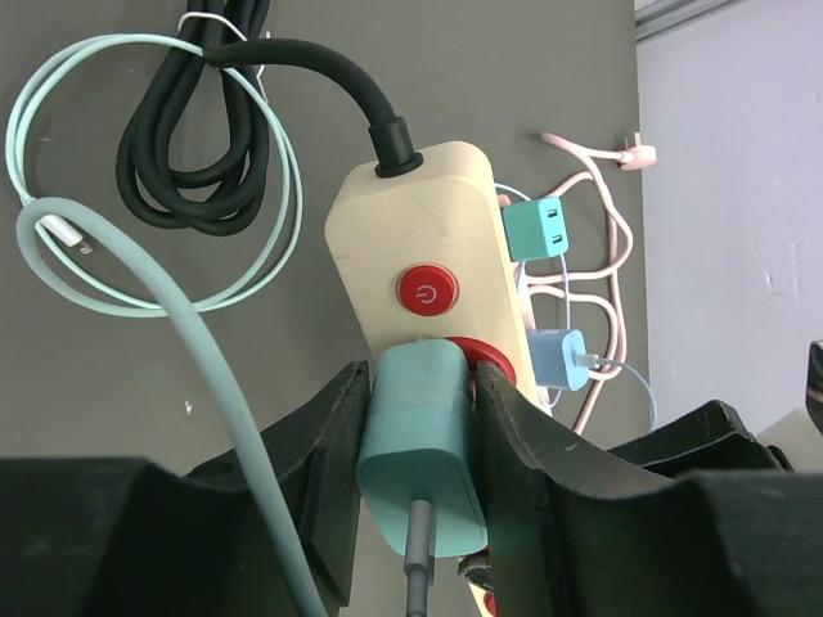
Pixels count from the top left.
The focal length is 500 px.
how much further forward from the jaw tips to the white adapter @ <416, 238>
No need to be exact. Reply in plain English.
14 millimeters more.
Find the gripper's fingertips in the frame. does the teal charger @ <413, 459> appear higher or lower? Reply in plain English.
In the frame, the teal charger @ <413, 459> appears lower than the gripper's fingertips.
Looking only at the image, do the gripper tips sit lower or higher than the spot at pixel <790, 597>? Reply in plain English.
The gripper tips are higher in the image.
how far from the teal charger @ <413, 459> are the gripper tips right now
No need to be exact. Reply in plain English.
Roughly 40 millimeters.
